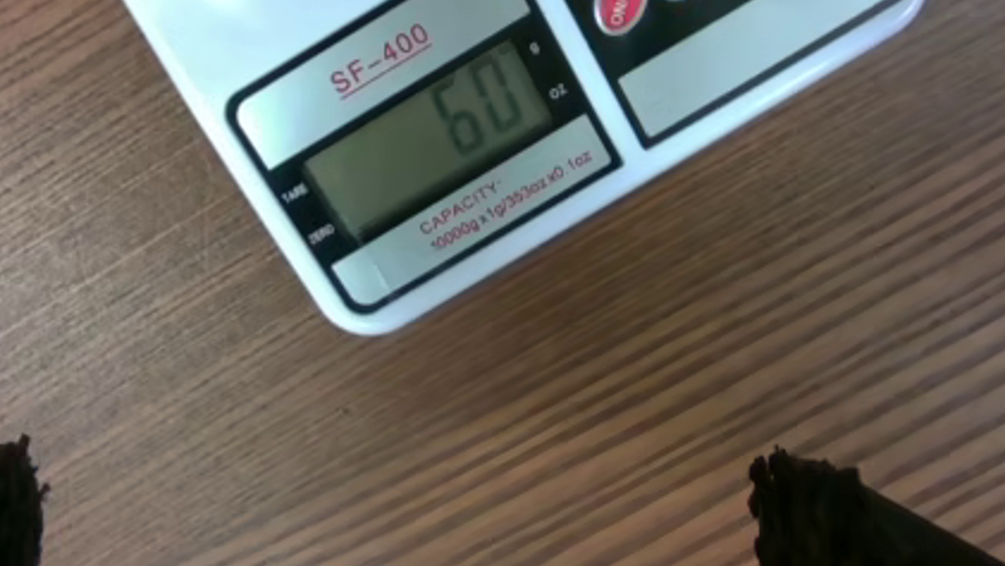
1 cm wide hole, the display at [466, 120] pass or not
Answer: No.
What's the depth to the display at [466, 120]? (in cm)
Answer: Maybe 16.4 cm.
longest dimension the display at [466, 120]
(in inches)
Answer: Roughly 2.0 in.
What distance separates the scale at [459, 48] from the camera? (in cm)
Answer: Depth: 16.1 cm.
